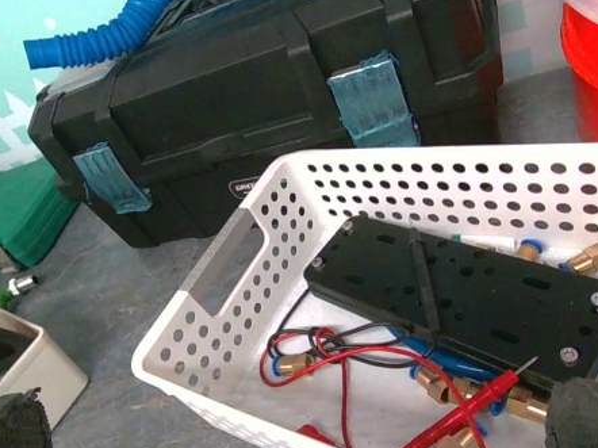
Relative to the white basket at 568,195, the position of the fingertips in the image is lower.
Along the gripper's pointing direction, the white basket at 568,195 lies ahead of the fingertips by 0.222 m.
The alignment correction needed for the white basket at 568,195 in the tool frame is 0.170 m to the right and 0.048 m down.
